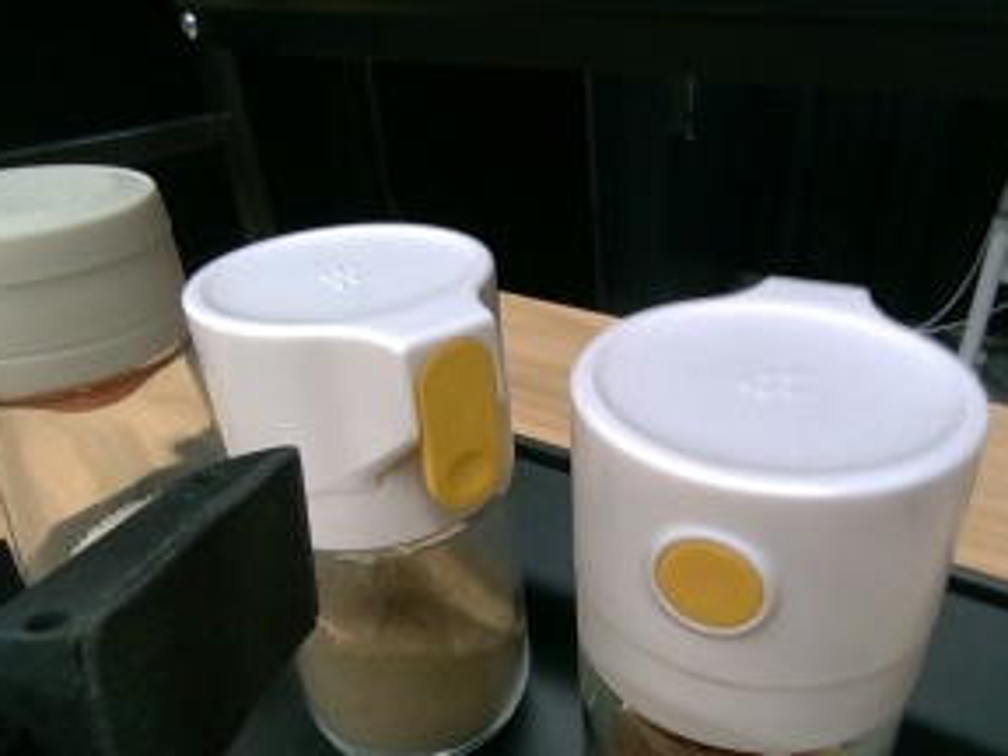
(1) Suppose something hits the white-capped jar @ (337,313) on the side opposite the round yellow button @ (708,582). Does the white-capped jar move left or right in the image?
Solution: Right.
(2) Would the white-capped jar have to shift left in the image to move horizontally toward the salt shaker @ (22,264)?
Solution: Yes.
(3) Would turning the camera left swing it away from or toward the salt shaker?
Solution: Toward.
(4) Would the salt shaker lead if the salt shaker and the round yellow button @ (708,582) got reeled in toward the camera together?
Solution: No.
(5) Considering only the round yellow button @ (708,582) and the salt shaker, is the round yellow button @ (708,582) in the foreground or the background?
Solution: The foreground.
